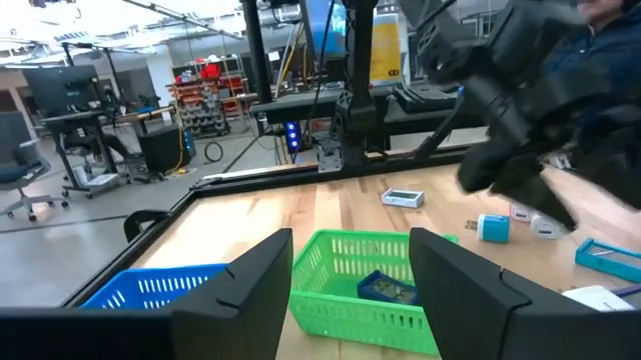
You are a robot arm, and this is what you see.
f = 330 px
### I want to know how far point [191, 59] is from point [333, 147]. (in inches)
175

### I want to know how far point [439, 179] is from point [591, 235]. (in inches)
10

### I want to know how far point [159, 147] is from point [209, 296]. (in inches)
170

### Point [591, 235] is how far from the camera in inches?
15

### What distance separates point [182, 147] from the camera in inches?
163

